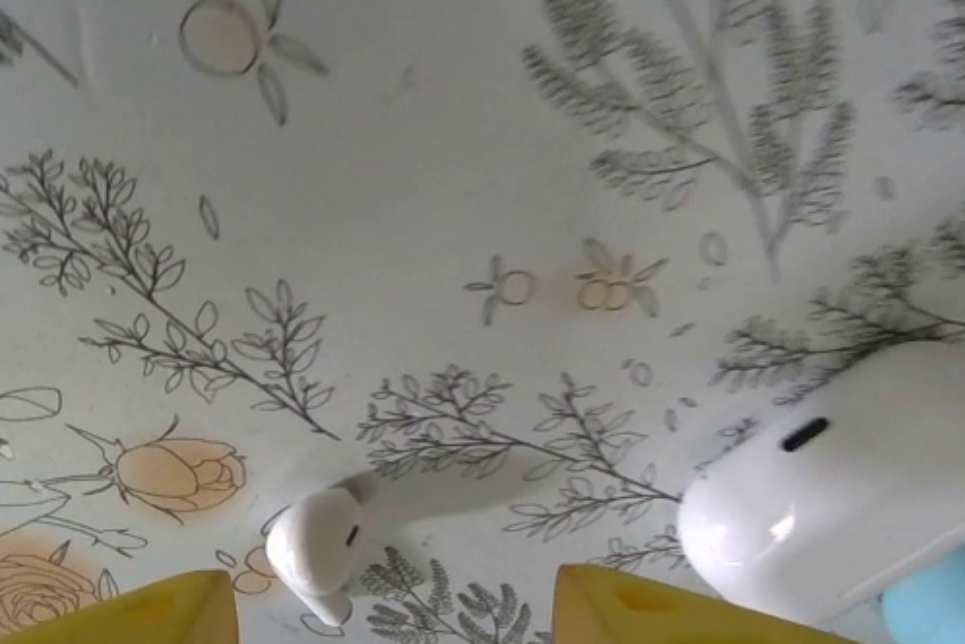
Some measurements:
**Question:** Need to move the gripper toward the pale blue case seen at (948, 615) — which way sideways should it go?
**Answer:** right

**Question:** Does the gripper's current heading pass within 40 millimetres of the closed white case seen at (847, 480)? Return a boolean.
**Answer:** False

**Question:** Judging by the image, which way, down or up, should the pale blue case seen at (948, 615) go to reach the closed white case seen at (847, 480)?
**Answer:** up

**Question:** would the gripper's fingertips end up beyond the closed white case seen at (847, 480) after going 13 millimetres forward? Return a boolean.
**Answer:** False

